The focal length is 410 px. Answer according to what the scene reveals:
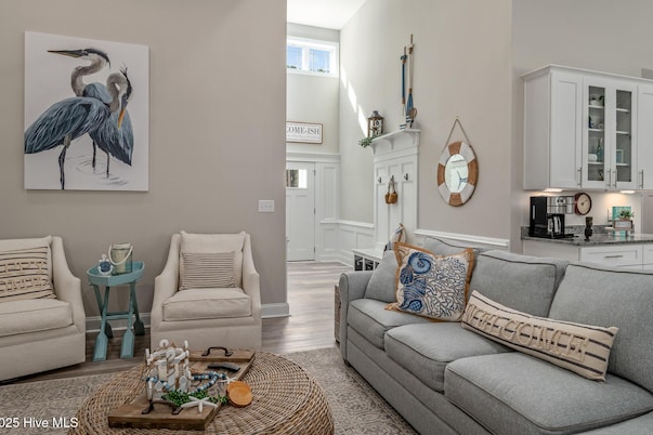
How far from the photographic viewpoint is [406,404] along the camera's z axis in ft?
7.08

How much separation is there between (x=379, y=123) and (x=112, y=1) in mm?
3717

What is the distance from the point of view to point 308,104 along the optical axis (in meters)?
7.94

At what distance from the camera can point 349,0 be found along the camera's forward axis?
6.88 meters

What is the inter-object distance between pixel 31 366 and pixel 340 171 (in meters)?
6.16

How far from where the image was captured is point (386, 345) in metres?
2.34

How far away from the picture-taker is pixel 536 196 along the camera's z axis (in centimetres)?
382

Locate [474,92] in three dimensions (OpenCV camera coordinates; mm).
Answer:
(1512, -1275, 4206)

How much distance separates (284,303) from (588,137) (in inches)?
131

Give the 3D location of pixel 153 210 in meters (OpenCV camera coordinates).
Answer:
(-1.64, -0.07, 3.92)

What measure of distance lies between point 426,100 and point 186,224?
3187 mm

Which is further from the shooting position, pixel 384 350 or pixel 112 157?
pixel 112 157

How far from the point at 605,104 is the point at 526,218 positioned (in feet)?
4.22

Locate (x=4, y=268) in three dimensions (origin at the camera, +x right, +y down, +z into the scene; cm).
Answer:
(-236, 38, 304)

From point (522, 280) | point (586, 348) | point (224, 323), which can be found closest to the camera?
point (586, 348)

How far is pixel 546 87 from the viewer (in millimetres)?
3595

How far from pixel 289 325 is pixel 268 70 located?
255 cm

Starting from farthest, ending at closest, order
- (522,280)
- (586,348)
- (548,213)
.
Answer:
(548,213), (522,280), (586,348)

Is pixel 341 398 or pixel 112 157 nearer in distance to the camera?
pixel 341 398

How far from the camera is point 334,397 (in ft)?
8.23

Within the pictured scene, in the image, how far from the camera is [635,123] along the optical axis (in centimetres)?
398

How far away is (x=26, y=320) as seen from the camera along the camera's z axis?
2711 mm

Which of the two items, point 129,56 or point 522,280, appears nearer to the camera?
point 522,280
